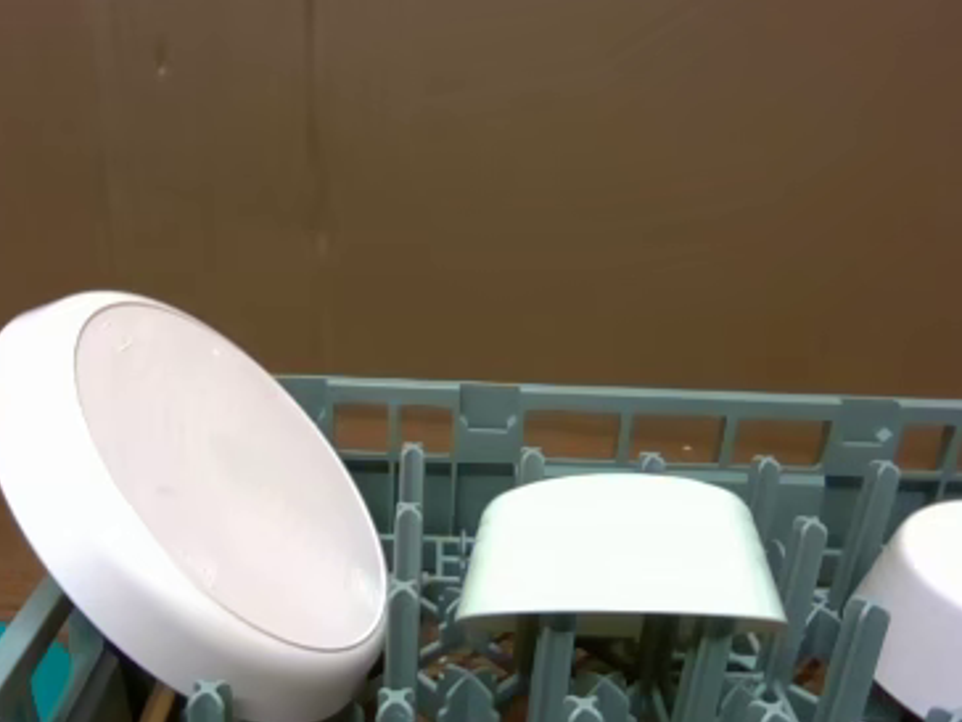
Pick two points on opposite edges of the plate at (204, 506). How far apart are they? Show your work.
Actual size ≈ 17.2 cm
Edges: (26, 312), (349, 700)
Size in pixels = √((349 - 26)² + (700 - 312)²) = 505 px
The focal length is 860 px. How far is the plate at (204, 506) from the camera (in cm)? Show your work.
Distance from the camera = focal length × actual size / size in pixels = 860 × 17.2 / 505 = 29.3 cm
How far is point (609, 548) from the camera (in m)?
0.28
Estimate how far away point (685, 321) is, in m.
0.60
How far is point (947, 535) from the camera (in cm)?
32.6
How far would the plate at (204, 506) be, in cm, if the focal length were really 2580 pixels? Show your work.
Distance from the camera = focal length × actual size / size in pixels = 2580 × 17.2 / 505 = 87.9 cm
